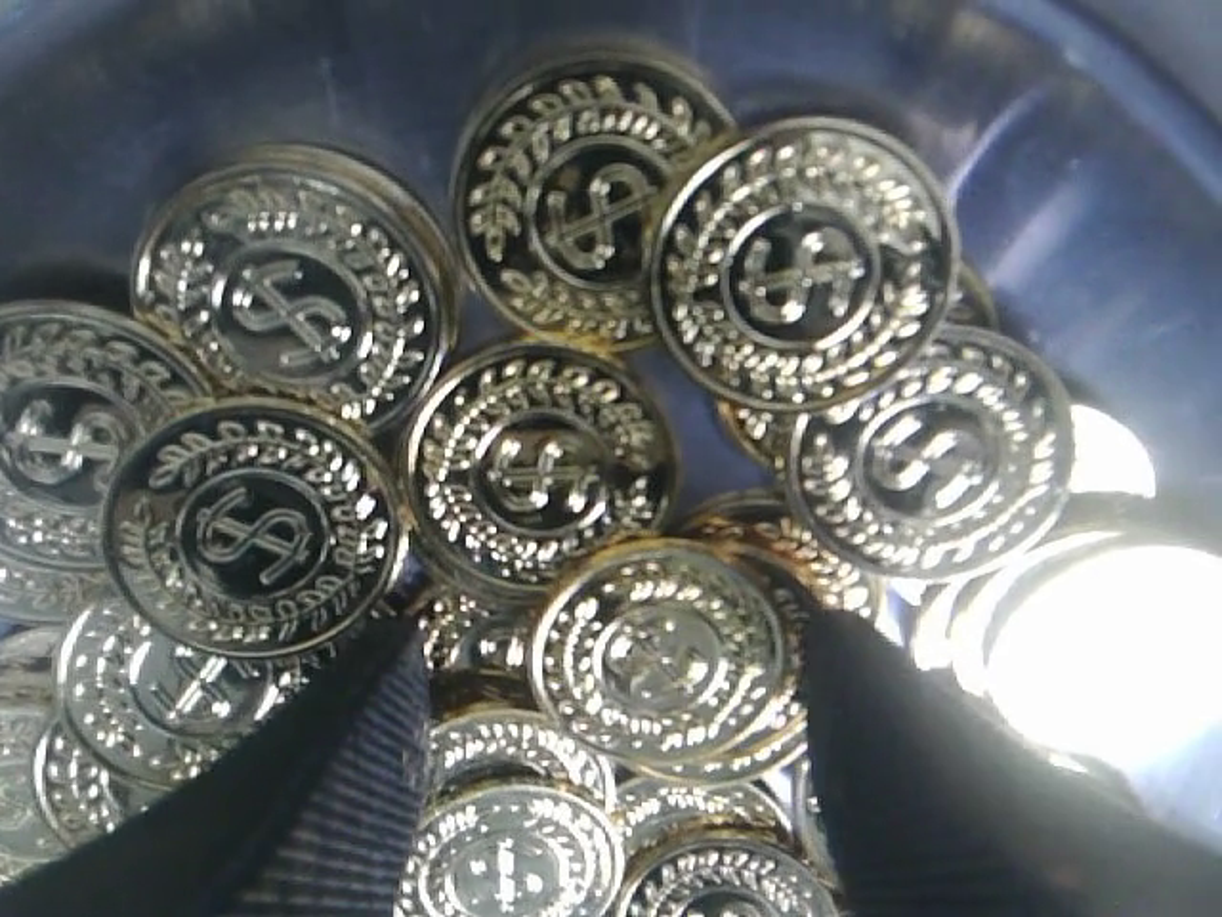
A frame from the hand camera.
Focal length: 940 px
- the coin near 252,533, width
I need it in m. Reply in plain English.
- I'd put it at 0.033 m.
